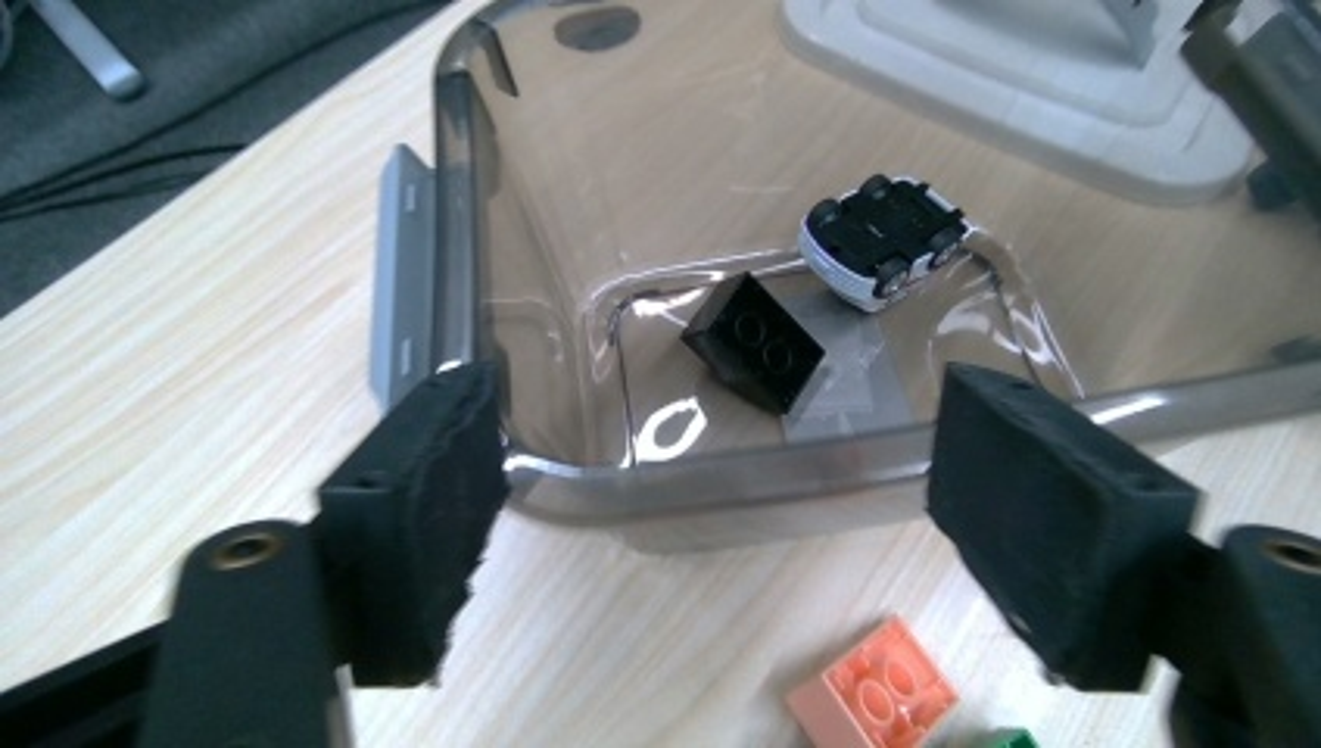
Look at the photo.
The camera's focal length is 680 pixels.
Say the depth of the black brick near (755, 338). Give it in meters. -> Looking through the camera, the black brick near (755, 338) is about 0.258 meters away.
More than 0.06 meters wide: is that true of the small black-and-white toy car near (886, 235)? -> no
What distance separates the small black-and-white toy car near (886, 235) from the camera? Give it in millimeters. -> Looking through the camera, the small black-and-white toy car near (886, 235) is about 258 millimeters away.
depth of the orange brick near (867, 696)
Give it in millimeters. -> Along the camera's viewing axis, the orange brick near (867, 696) is 200 millimeters out.
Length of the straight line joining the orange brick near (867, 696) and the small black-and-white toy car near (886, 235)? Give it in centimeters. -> The 3D distance between the orange brick near (867, 696) and the small black-and-white toy car near (886, 235) comes to 16.2 centimeters.
